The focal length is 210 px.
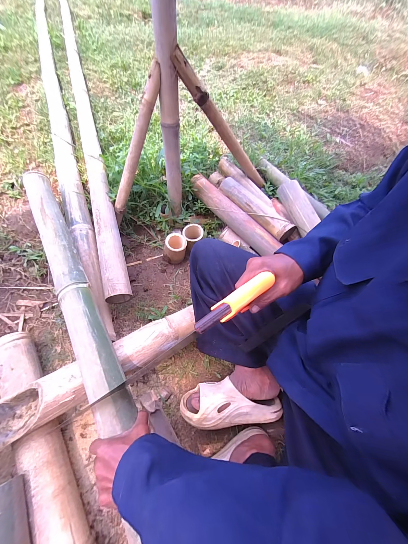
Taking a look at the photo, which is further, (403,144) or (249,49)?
(249,49)

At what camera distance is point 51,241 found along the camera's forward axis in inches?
21.50

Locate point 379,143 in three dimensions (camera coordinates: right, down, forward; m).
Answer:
(1.034, -0.760, 1.233)

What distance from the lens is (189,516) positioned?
234 millimetres

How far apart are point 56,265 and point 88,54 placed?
6.468 ft

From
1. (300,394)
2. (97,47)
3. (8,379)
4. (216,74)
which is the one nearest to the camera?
(300,394)

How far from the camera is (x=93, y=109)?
3.655 ft

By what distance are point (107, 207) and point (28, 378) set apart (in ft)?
1.753

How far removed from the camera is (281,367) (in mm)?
386

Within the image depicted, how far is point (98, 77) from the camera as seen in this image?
131.9cm

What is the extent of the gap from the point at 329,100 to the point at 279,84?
345 millimetres

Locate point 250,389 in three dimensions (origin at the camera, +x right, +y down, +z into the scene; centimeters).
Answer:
(11.6, 29.6, 52.7)

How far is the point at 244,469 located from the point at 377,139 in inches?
67.67

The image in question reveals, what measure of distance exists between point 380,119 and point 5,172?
2144 mm

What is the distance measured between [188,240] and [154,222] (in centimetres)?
19.7

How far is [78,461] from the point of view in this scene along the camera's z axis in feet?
1.609

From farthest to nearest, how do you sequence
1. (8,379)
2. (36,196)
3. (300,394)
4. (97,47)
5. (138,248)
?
1. (97,47)
2. (138,248)
3. (36,196)
4. (8,379)
5. (300,394)

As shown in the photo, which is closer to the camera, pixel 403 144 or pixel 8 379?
pixel 8 379

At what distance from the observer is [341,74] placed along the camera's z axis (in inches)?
62.26

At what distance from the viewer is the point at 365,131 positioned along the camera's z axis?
1251 millimetres

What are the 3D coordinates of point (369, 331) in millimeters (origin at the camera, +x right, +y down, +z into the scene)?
(161, 58, 207)

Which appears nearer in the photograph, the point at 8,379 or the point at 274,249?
the point at 8,379

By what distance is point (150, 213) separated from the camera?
2.805ft
